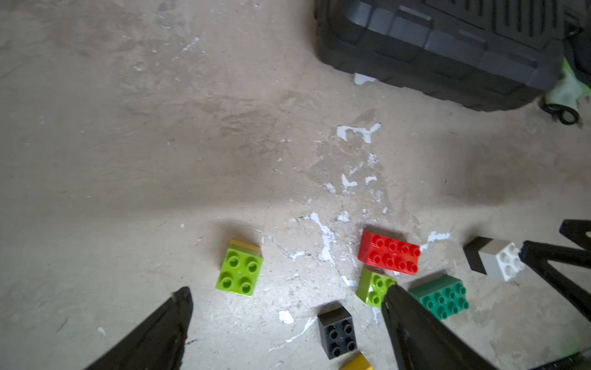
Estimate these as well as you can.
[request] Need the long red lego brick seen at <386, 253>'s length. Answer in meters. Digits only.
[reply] 0.068
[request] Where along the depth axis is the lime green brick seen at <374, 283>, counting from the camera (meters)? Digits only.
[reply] 0.218
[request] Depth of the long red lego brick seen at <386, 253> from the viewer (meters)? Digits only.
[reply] 0.226
